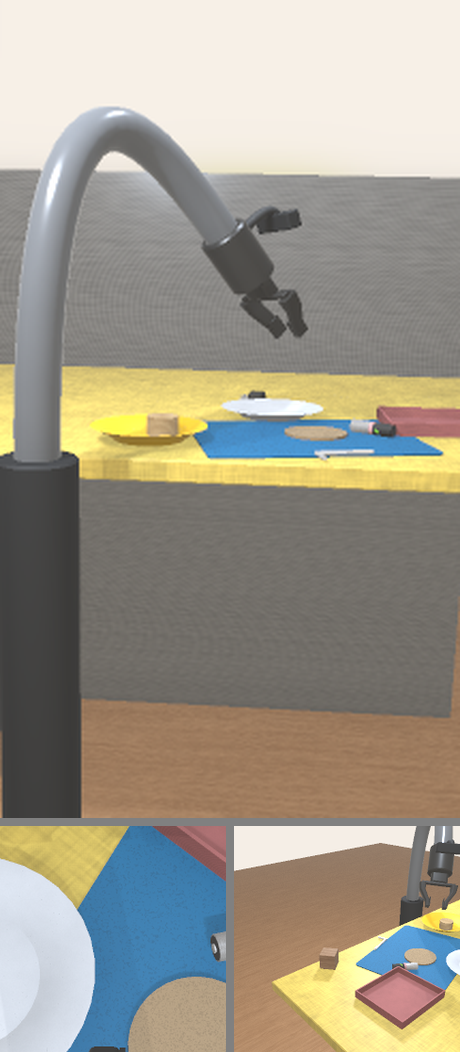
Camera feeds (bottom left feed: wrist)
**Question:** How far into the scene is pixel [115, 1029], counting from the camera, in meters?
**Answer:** 0.276 meters

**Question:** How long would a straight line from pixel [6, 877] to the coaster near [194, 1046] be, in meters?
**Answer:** 0.161 meters

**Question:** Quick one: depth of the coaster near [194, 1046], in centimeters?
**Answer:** 26.7 centimeters

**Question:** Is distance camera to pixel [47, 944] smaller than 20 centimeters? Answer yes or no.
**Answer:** No

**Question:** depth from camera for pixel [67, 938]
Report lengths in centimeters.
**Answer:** 28.4 centimeters

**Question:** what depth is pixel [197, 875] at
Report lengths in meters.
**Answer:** 0.313 meters

